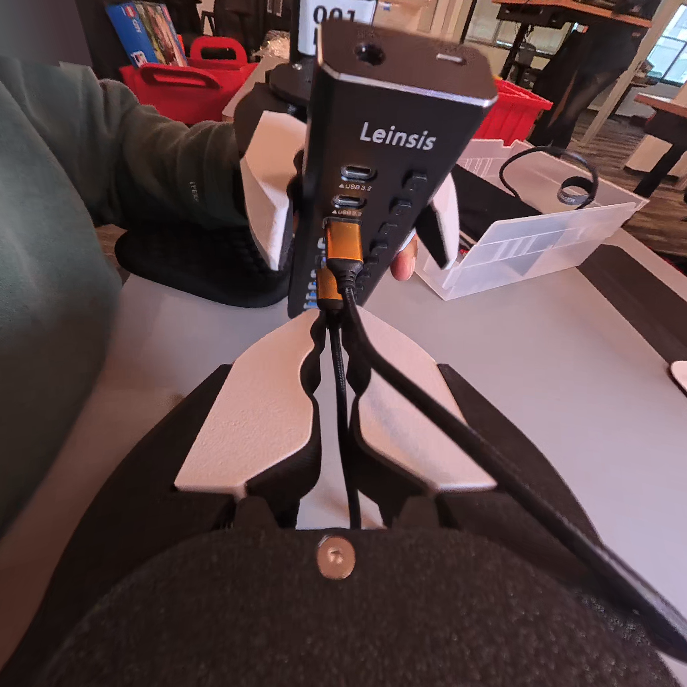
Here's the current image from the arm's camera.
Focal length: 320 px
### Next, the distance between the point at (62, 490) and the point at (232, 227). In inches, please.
about 10.8 inches

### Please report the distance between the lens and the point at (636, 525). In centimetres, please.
about 22.8 centimetres

